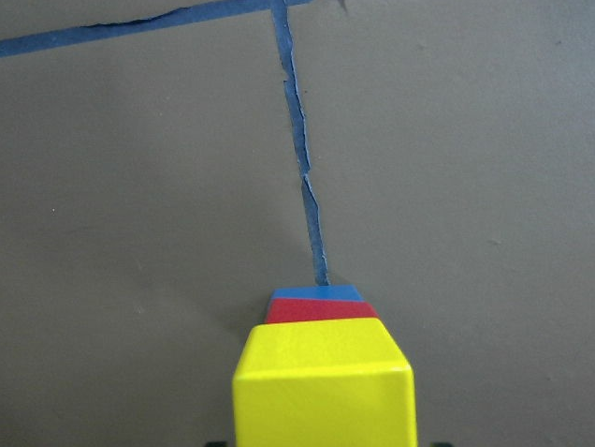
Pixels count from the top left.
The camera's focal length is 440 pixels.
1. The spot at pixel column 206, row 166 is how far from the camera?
264 mm.
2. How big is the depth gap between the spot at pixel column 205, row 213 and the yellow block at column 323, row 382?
136 mm.
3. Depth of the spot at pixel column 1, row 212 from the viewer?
265 mm.
